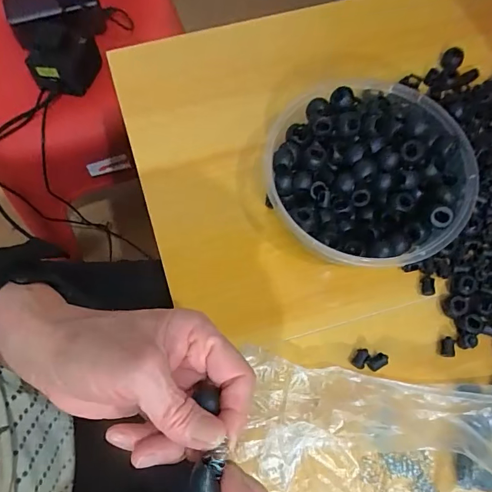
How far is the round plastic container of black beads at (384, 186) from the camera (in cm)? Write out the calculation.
Edge pixels: (264, 170), (478, 170)
True size ≈ 15.9 cm
Apparent size = 478 − 264 = 214 px
Focal length ≈ 420 px
Distance from the camera = focal length × true size / apparent size = 420 × 15.9 / 214 = 31.2 cm
